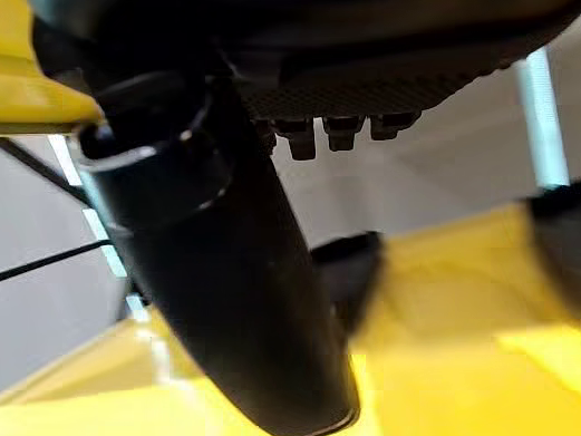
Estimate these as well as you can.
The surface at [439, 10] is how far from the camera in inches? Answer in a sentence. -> The distance between the lens and the surface at [439, 10] is 1.9 in.
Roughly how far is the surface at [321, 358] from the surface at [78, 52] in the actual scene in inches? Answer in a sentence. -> A string stretched from the surface at [321, 358] to the surface at [78, 52] would measure 2.9 in.
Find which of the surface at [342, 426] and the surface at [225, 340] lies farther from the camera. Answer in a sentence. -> Of the surface at [342, 426] and the surface at [225, 340], the one sitting further away is the surface at [342, 426].
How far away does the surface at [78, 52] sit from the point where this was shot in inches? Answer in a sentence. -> In camera coordinates, the surface at [78, 52] has a depth of 2.2 in.
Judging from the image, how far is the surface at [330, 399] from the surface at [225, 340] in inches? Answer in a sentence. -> Measured point to point, the surface at [330, 399] and the surface at [225, 340] are 1.4 in apart.
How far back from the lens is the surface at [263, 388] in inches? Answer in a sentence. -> The surface at [263, 388] lies at roughly 3.0 in from the camera.
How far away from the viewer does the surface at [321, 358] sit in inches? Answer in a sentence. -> Judging by eye, the surface at [321, 358] is 3.0 in from the camera.
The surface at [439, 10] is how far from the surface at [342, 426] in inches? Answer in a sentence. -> The distance of the surface at [342, 426] from the surface at [439, 10] is about 3.9 in.
